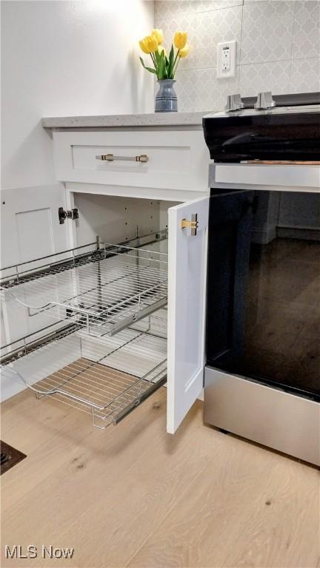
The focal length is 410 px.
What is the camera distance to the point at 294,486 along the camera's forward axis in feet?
3.59

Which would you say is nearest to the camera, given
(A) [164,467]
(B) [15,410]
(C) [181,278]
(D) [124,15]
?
(C) [181,278]

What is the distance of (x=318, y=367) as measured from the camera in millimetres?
1052

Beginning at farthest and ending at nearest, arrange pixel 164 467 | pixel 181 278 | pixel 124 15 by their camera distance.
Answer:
1. pixel 124 15
2. pixel 164 467
3. pixel 181 278

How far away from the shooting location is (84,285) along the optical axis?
1.64 meters

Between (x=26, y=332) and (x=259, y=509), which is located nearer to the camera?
(x=259, y=509)

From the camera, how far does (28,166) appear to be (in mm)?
1389

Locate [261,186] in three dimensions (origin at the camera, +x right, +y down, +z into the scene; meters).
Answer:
(0.25, -0.24, 1.00)

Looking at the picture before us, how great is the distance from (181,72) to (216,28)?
8.8 inches

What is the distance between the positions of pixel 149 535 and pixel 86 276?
97 cm

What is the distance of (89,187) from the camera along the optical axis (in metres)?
1.44

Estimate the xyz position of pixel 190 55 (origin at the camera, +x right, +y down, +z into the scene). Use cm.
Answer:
(13, -100, 177)

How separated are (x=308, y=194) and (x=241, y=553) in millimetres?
830

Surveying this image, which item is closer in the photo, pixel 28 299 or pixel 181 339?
pixel 181 339

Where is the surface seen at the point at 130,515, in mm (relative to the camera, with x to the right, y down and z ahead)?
(-72, 575, 1009)

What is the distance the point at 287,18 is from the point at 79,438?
167cm

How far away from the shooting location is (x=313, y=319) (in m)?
1.03

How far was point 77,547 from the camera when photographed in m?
0.93

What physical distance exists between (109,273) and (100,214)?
246mm

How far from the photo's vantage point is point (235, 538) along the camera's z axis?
953 mm

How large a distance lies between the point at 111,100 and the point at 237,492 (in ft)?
5.09

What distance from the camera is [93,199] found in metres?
1.63

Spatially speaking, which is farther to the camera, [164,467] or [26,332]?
[26,332]
